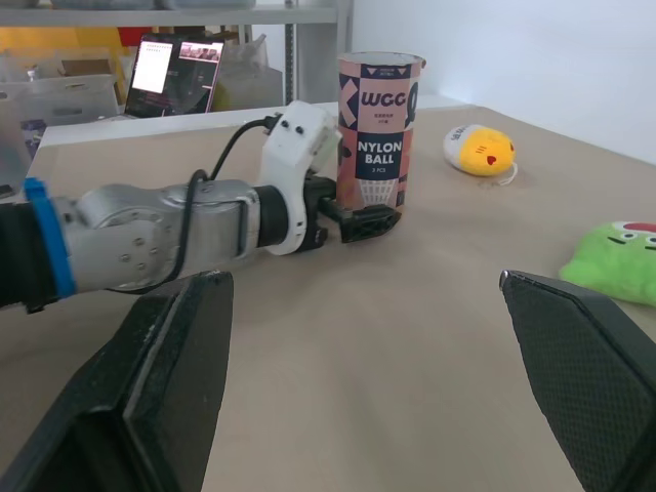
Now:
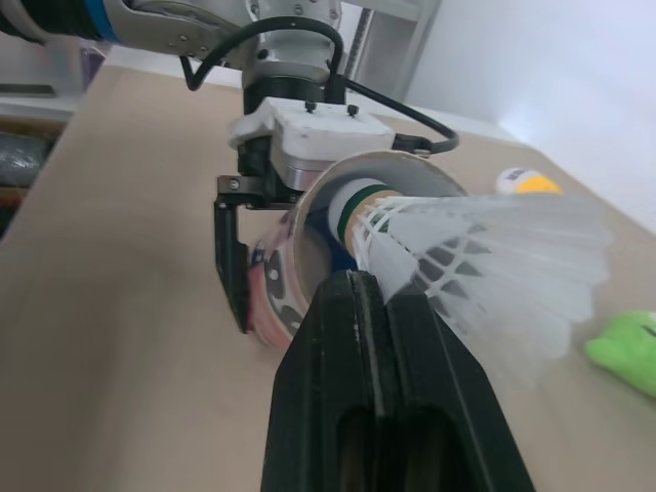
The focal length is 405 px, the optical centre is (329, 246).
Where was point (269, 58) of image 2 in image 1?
moved
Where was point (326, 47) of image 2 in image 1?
moved
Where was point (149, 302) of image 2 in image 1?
hidden
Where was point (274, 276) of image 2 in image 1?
moved
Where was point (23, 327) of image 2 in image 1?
out of view
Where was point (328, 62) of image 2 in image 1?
moved
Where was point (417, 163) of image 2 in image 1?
moved
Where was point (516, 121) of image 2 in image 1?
[455, 85]
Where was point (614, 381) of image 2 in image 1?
hidden
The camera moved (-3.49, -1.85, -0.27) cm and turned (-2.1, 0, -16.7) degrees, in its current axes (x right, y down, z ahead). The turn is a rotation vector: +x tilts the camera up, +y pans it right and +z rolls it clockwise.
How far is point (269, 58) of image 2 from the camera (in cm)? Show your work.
In image 1: it moved, so can't triangulate
Depth ≈ 22.4 cm
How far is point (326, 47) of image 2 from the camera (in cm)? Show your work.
In image 1: it moved, so can't triangulate
Depth ≈ 23.5 cm
